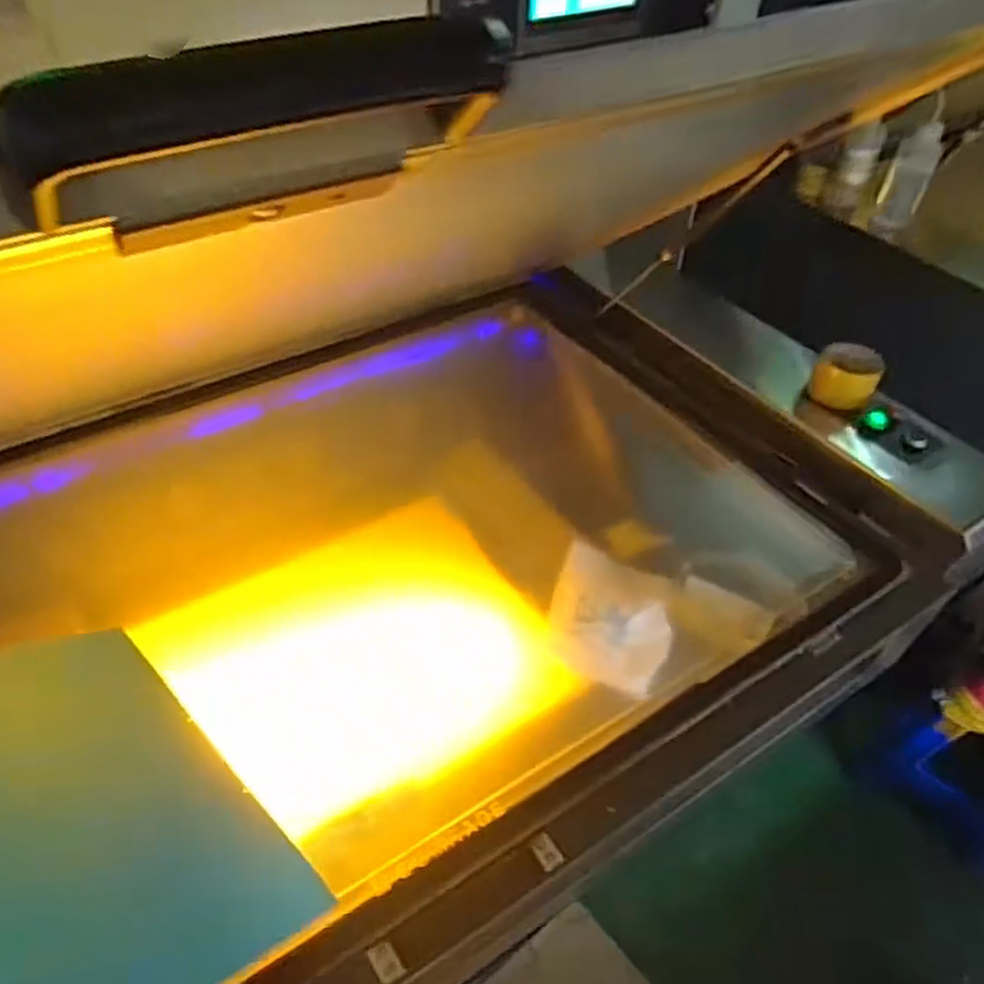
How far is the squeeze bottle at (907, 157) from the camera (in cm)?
126.4
